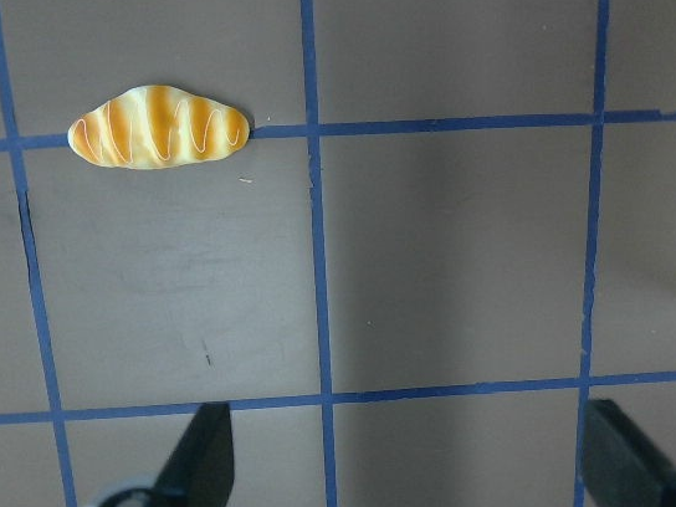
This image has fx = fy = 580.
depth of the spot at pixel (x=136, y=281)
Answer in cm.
48.7

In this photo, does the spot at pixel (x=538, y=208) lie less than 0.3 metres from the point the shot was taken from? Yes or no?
No.

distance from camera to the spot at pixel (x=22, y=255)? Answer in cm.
48.2

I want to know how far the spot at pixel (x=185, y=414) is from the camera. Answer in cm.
51.1

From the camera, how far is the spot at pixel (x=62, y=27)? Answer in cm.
44.9

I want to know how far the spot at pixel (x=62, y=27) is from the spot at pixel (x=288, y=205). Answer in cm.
21.3

